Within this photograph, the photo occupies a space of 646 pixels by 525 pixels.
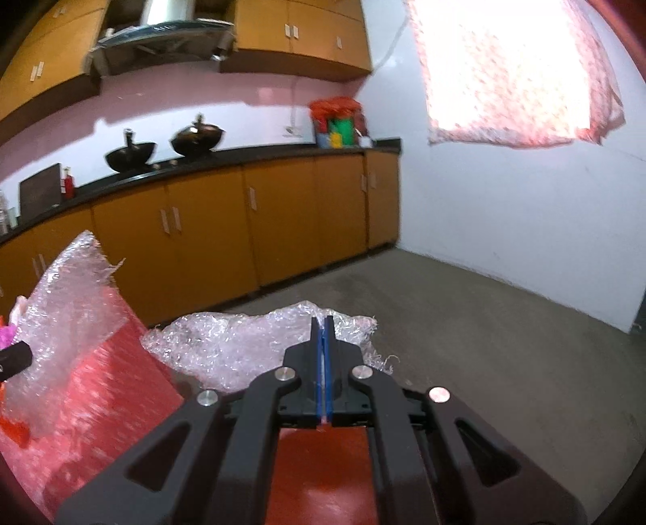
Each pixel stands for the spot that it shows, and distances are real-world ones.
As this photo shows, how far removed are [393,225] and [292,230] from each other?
874 mm

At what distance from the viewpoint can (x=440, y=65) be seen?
1.121m

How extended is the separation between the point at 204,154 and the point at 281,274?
828 mm

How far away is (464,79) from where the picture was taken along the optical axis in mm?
1047

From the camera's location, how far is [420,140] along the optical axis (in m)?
1.508

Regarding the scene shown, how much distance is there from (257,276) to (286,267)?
180mm

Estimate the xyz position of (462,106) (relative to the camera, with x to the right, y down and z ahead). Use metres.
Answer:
(0.892, -0.994, 1.143)

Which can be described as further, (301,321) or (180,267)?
(180,267)

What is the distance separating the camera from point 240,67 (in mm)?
1270

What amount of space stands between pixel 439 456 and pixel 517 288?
1671 mm

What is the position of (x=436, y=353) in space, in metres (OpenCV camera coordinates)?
(0.459, 0.359, 0.873)

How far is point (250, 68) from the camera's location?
1327 mm

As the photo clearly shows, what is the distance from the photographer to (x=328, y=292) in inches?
54.68

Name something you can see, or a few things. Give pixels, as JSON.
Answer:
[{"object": "red bin", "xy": [323, 473]}]

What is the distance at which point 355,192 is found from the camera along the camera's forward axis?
154.7cm

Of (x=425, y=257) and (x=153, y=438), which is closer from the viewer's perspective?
(x=153, y=438)

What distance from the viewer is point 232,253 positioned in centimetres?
120.0

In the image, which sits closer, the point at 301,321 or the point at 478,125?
the point at 301,321
